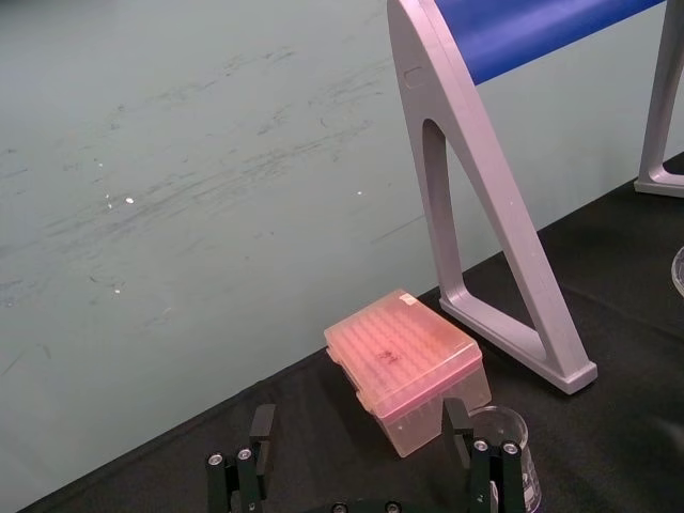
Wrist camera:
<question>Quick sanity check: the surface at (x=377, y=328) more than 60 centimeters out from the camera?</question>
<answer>No.</answer>
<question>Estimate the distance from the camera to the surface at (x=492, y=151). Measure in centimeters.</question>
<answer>Around 26.3 centimeters.</answer>
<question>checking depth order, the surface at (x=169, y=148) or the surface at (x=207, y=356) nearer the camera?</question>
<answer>The surface at (x=169, y=148).</answer>
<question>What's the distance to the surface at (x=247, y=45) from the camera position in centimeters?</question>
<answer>Around 60.1 centimeters.</answer>
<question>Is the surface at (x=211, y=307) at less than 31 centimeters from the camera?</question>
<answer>No.</answer>
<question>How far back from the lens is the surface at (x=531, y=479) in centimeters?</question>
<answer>Around 21.2 centimeters.</answer>
